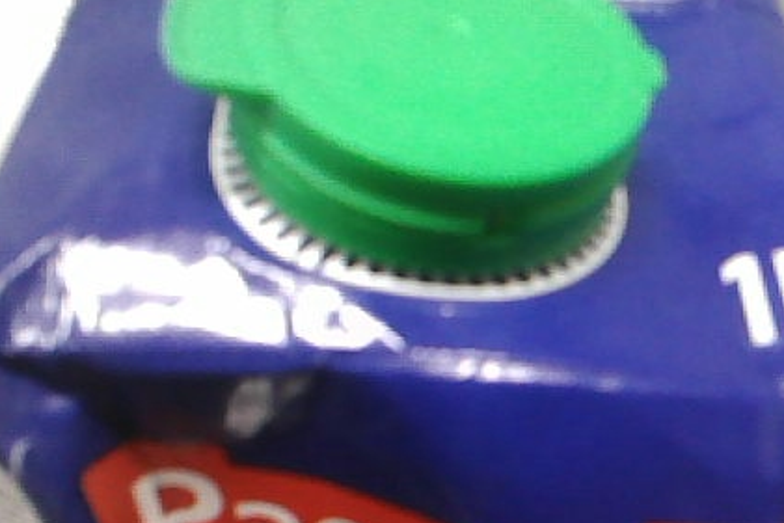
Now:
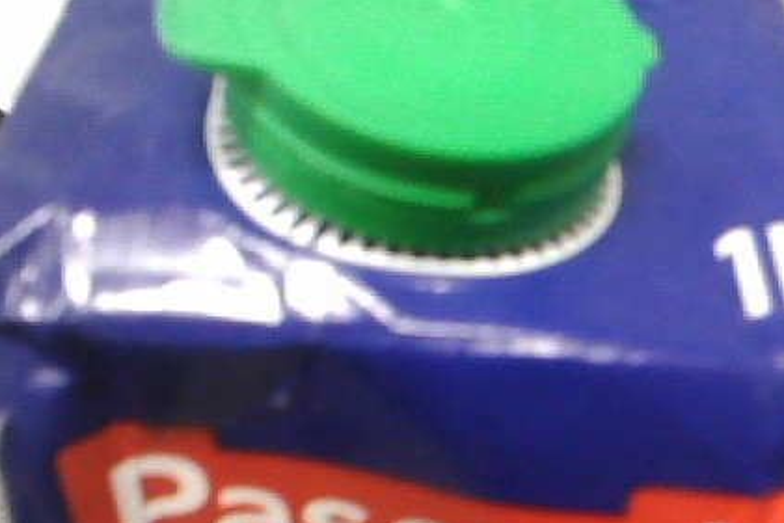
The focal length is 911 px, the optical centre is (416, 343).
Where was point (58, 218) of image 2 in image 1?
moved
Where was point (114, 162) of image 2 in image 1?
moved
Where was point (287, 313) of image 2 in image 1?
moved
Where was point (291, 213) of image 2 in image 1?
moved
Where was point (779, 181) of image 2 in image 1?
moved
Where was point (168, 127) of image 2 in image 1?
moved
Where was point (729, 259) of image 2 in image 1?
moved
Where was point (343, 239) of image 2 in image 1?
moved
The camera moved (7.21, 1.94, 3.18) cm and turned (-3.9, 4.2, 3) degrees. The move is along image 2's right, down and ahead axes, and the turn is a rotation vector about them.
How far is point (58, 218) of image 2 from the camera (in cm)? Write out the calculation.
Same point in image 1: it moved, so can't triangulate
Estimated depth ≈ 5.6 cm
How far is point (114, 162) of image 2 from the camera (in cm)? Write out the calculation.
Same point in image 1: it moved, so can't triangulate
Estimated depth ≈ 5.9 cm
